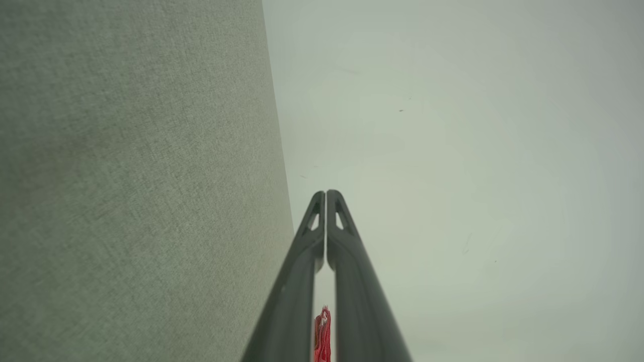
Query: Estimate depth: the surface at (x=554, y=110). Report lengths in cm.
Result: 36.8 centimeters.
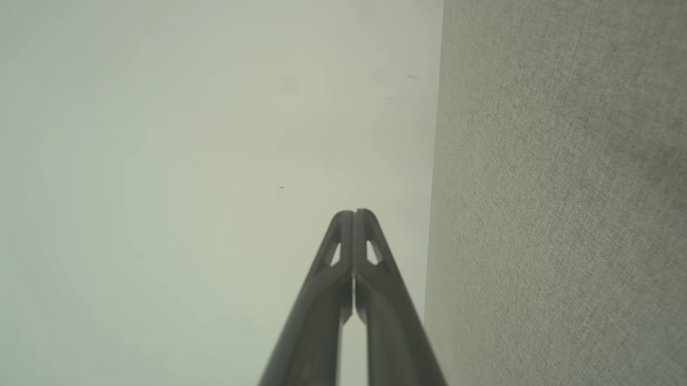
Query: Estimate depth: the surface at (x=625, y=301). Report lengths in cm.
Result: 13.8 centimeters.
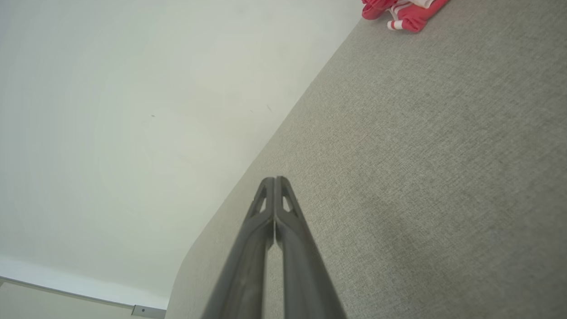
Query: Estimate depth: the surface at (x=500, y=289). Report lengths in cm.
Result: 9.7 centimeters.
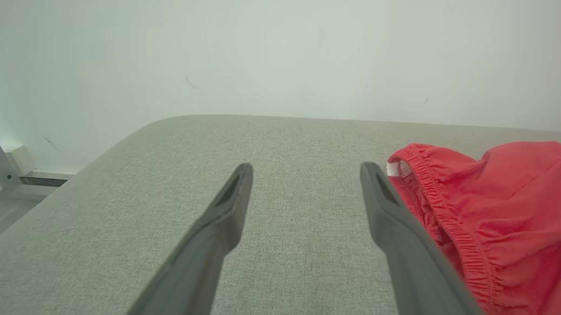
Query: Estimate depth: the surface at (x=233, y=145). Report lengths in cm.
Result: 40.2 centimeters.
